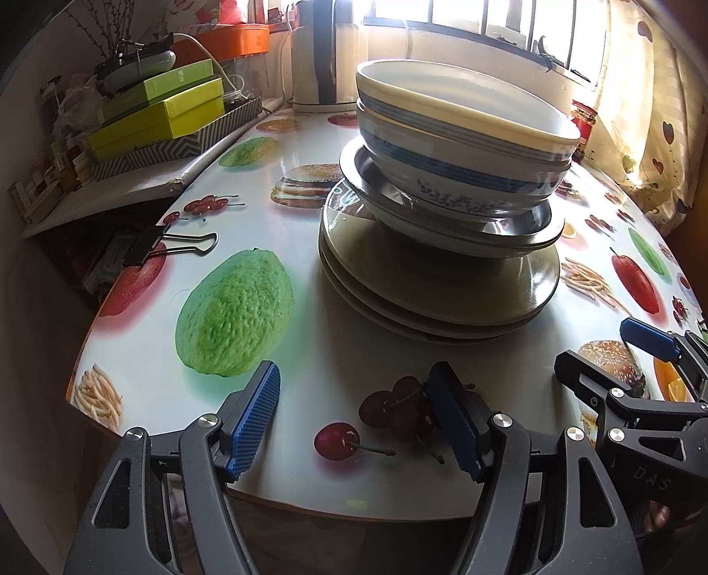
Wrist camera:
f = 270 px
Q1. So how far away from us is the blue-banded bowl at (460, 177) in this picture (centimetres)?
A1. 8.4 centimetres from the camera.

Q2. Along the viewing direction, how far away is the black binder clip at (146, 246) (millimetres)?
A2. It's 183 millimetres away.

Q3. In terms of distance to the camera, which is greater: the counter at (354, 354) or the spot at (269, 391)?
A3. the counter at (354, 354)

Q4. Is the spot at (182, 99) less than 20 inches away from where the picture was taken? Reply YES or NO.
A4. YES

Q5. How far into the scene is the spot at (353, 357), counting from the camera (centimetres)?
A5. It's roughly 12.9 centimetres from the lens.

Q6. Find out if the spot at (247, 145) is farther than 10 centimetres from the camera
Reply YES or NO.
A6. YES

